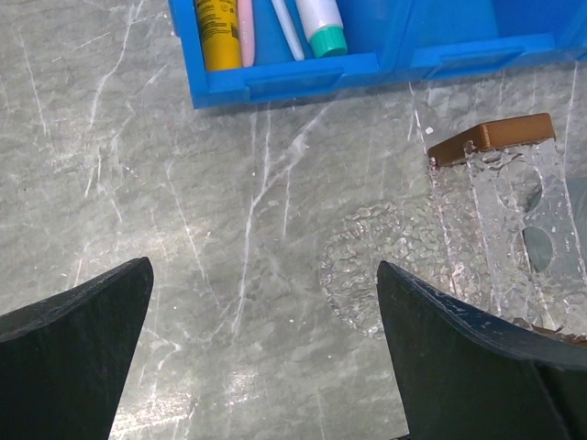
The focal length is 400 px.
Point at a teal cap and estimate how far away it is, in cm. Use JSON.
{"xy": [326, 41], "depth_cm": 31.2}
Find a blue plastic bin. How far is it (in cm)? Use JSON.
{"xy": [415, 38], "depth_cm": 28.0}
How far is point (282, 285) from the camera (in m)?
0.330
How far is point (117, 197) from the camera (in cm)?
31.7
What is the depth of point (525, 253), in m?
0.289
